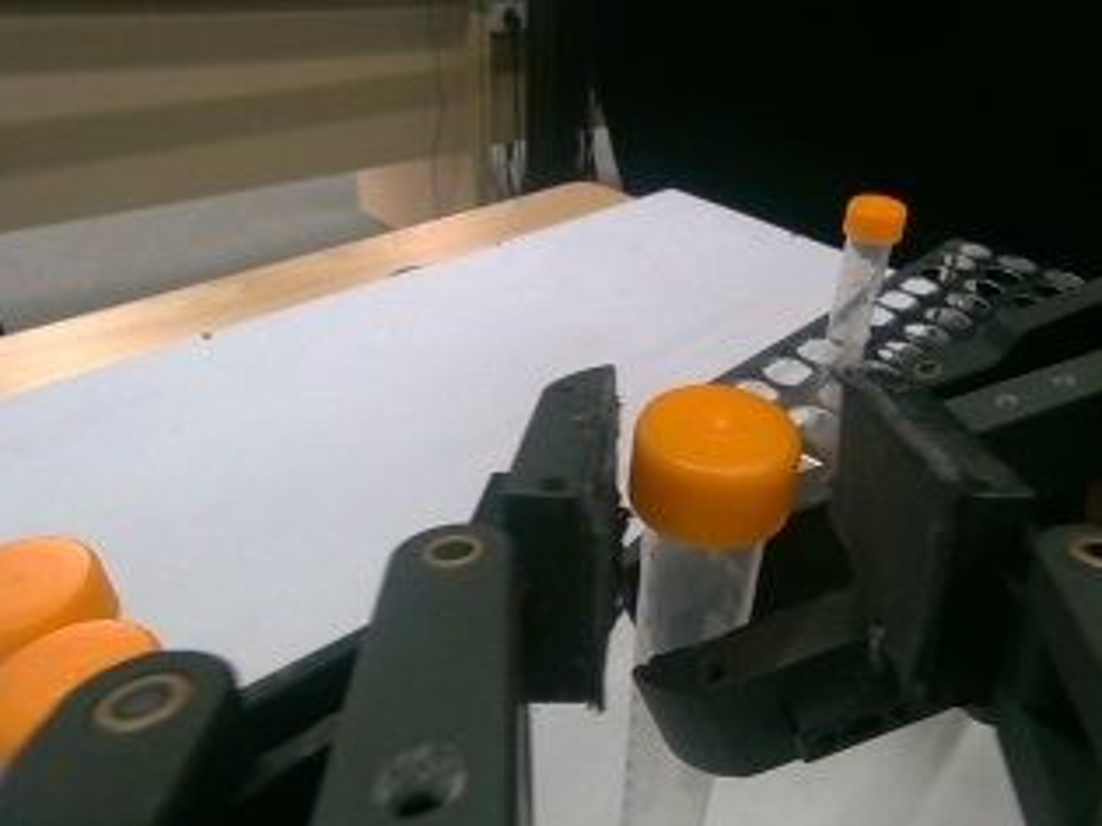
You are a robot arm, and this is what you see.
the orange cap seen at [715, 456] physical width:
0.8 inches.
